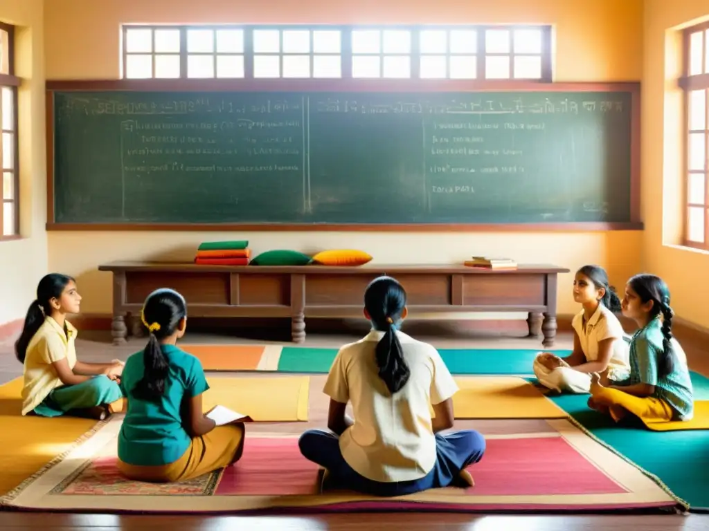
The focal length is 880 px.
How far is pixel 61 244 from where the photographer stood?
283 inches

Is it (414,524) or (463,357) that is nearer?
(414,524)

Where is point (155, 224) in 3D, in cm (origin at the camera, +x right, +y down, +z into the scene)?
(-161, -33, 713)

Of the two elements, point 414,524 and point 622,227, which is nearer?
point 414,524

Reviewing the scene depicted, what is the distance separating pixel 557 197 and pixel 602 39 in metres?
1.31

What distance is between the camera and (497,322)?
23.7 feet

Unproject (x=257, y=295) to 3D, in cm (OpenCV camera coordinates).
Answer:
(-74, 23, 671)

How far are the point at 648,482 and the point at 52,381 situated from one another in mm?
2812

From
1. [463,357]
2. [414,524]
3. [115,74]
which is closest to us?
[414,524]

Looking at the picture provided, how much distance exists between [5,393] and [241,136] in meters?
3.03

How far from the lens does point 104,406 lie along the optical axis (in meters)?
4.37

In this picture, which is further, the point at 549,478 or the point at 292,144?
the point at 292,144

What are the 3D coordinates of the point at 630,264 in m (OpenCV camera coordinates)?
(2.27, -0.01, 7.26)

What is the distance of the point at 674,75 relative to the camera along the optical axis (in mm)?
6773

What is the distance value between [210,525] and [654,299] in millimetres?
2333

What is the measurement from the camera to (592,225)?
7.18m

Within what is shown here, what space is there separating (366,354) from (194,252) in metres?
4.35

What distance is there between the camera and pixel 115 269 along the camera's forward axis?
6.61 metres

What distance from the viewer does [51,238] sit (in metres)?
7.18

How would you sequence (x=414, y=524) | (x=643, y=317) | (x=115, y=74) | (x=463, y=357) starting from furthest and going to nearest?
1. (x=115, y=74)
2. (x=463, y=357)
3. (x=643, y=317)
4. (x=414, y=524)

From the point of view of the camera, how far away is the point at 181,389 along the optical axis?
3.25 m

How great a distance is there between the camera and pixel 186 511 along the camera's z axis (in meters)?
3.06

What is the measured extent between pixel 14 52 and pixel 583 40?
14.8 ft
